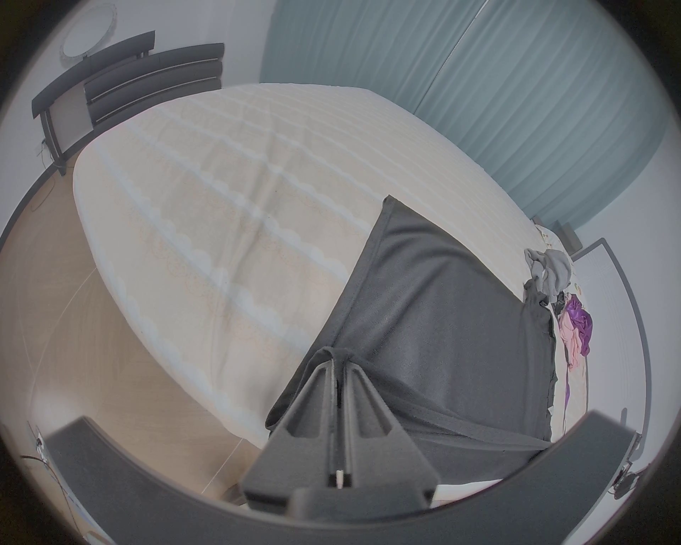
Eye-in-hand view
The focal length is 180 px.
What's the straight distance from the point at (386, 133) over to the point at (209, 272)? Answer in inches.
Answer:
22.0 inches
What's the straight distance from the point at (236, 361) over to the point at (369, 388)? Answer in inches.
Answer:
4.2 inches
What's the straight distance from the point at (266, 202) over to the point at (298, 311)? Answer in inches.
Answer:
5.1 inches
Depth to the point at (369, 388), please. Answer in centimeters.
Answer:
7.0 centimeters
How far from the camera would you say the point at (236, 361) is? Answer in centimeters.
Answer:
12.2 centimeters
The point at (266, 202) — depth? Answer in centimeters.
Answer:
19.6 centimeters
